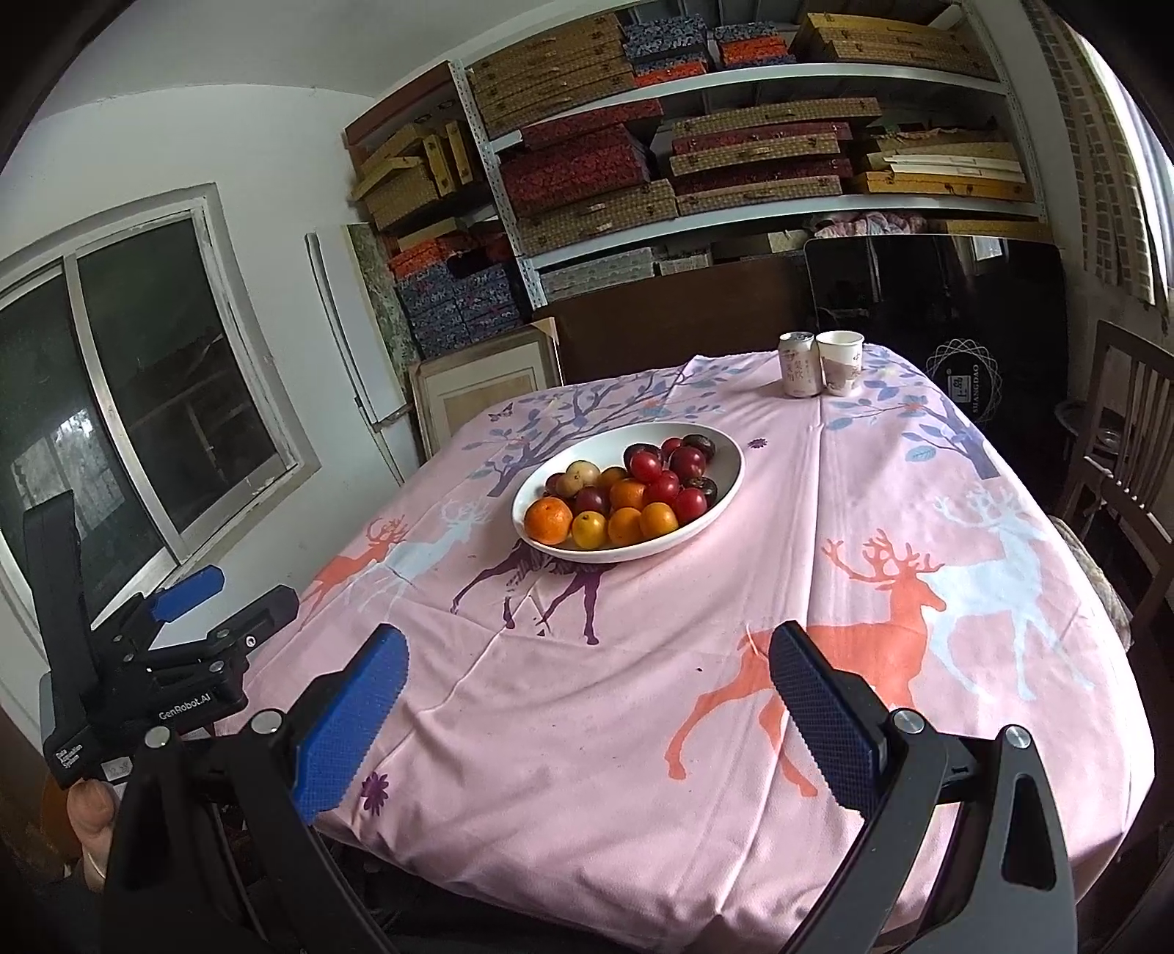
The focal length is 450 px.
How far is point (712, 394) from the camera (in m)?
0.712
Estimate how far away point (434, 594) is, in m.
0.466
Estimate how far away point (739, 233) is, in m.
1.277
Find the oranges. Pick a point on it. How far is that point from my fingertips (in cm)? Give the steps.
Where the fingertips would meet: pixel (594, 625), depth ≈ 12.9 cm
Oranges: pixel (549, 518), depth ≈ 42.8 cm
Forward = object depth - fingertip depth = 42.8 - 12.9 = 29.9 cm
Right of the fingertips ≈ -4.0 cm
Down from the fingertips ≈ -2.0 cm
Total distance = √(forward² + right² + down²) = √(29.9² + (-4.0)² + (-2.0)²) = 30.2 cm
